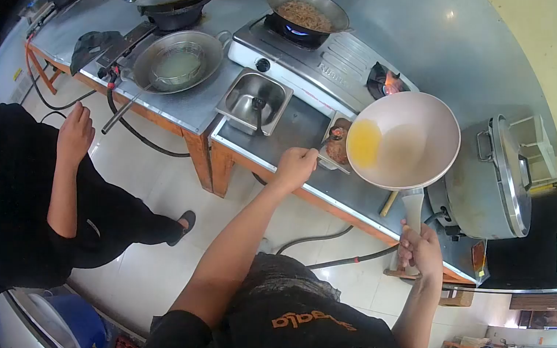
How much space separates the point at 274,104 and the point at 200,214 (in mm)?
998

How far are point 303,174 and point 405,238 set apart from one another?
23.3 centimetres

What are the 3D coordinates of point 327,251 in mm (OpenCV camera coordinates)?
(359, 575, 1589)

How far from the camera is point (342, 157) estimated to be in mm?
652

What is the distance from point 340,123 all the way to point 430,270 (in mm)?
480

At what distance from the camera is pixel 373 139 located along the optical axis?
60.9 cm

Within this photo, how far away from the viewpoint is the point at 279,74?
2.187ft

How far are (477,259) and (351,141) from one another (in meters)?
1.077

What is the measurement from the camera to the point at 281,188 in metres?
0.411

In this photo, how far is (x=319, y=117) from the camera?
0.734 m

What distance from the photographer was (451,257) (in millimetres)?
778

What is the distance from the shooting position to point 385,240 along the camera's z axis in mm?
769

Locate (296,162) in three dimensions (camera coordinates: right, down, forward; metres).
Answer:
(0.034, -0.022, 0.422)

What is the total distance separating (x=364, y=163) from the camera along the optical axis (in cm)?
59.4

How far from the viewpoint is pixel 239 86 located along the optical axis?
26.01 inches

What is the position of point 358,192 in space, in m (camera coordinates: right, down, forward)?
(0.266, 0.060, 0.716)
